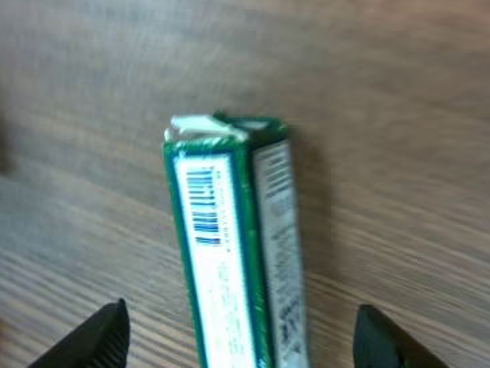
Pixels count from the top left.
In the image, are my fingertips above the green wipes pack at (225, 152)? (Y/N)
N
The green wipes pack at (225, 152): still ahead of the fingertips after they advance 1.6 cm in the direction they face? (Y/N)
Y
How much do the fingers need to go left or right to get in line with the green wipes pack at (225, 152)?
left by 0.4 cm
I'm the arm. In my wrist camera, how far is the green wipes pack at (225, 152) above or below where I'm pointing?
up by 2.4 cm
